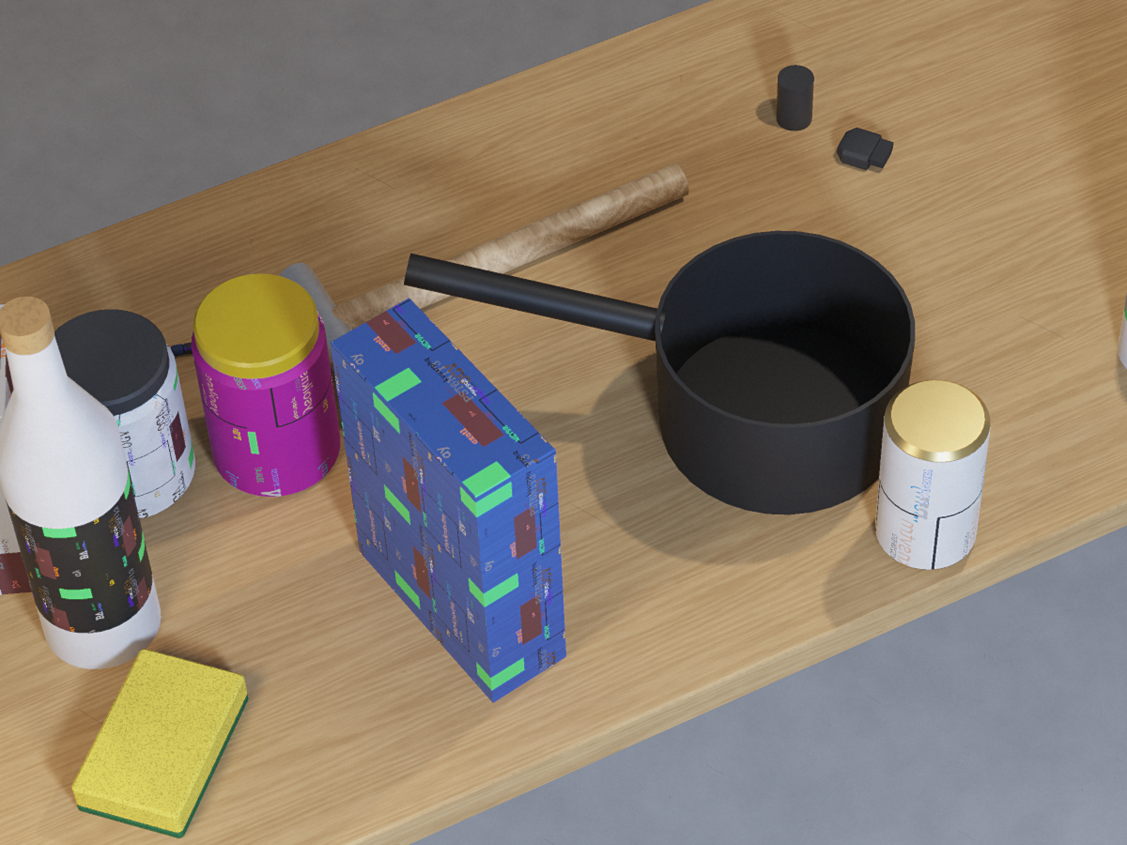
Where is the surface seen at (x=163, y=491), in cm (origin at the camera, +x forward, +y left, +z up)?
(197.1, 26.4, -4.6)

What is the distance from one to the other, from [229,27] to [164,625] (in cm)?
151.6

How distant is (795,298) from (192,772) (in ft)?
1.759

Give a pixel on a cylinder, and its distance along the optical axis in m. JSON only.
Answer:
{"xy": [795, 98], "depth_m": 2.168}

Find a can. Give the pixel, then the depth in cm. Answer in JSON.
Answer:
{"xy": [932, 473], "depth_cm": 185.8}

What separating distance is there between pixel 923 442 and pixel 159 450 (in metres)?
0.494

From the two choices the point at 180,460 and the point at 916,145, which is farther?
the point at 916,145

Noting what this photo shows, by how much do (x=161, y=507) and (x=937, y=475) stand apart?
515 mm

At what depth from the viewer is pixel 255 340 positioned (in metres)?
1.901

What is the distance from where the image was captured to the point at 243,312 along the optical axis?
1.917 meters

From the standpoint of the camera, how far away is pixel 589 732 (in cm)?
187.1

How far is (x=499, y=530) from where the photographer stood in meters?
1.759

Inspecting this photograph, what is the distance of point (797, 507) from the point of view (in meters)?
1.968

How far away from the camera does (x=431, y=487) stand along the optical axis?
1.776m

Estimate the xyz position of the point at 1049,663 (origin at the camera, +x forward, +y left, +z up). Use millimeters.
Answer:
(2765, -450, -223)

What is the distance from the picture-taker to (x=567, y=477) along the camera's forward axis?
1.999 meters

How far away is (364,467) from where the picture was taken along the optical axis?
6.116 ft

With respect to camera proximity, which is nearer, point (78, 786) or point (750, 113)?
point (78, 786)

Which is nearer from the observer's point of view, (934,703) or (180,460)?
(180,460)
